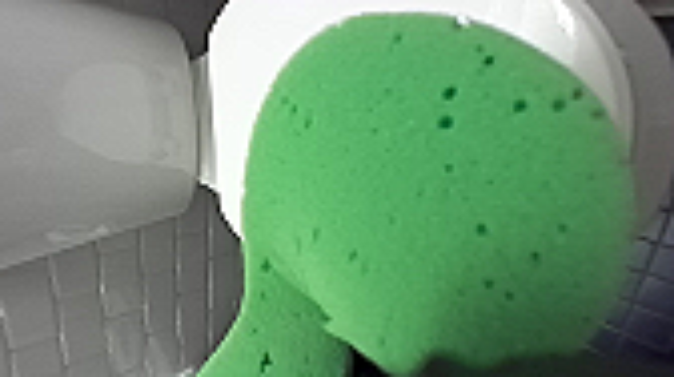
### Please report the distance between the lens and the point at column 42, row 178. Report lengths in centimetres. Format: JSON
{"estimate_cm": 47.3}

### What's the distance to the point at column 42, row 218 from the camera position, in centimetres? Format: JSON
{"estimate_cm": 49.0}

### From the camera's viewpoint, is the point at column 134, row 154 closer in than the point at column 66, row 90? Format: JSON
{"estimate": false}

